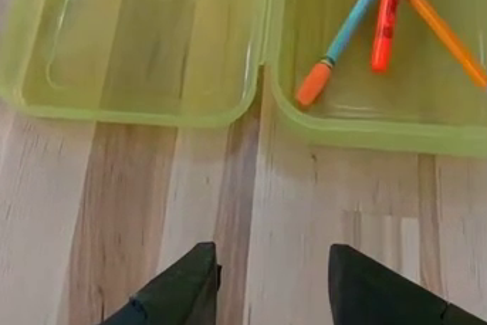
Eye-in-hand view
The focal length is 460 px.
(1) If this photo were rotated 90 degrees counterclockwise, would the blue-green pencil at <338, 47> end up below or above the orange pencil at <438, 30>?
Solution: below
(2) Would a small pan to the left move the orange pencil at <438, 30> closer to the edge of the picture?
Solution: yes
(3) Splitting the image down the middle and listing items per half, on which half's list, left or right, does the blue-green pencil at <338, 47> not appear?
Solution: left
